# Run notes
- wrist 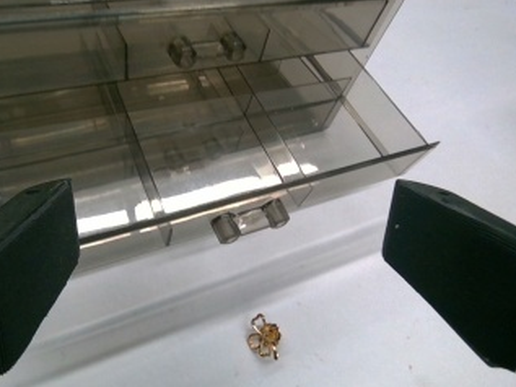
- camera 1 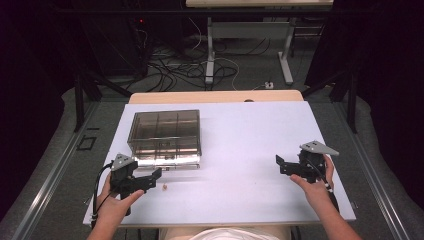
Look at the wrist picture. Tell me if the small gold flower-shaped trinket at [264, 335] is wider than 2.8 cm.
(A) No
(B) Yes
(A)
